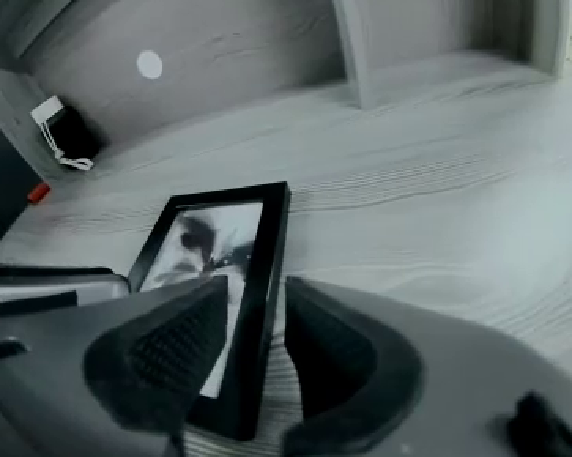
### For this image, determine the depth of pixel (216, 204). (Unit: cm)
18.3 cm

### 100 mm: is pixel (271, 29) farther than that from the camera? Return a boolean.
true

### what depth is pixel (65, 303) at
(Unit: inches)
3.8 in

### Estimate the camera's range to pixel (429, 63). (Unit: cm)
24.8 cm

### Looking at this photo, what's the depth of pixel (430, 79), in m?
0.225 m

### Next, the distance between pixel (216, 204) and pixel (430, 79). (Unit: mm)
278 mm

